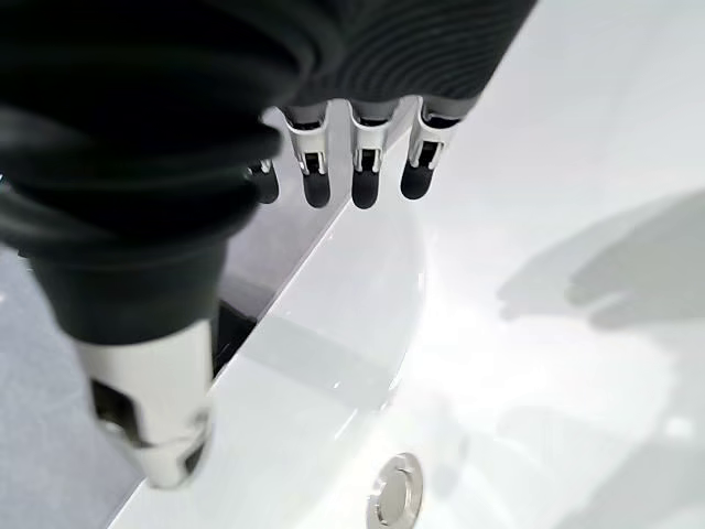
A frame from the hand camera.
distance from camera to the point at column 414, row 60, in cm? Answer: Maybe 6.8 cm.
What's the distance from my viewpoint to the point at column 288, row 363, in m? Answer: 0.334 m from the camera.
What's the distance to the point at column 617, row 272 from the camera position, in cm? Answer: About 15.9 cm.
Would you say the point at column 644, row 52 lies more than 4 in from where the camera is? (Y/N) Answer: Y
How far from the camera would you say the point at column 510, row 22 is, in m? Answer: About 0.066 m from the camera.
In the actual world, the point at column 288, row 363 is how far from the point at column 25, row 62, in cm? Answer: That's roughly 31.1 cm.
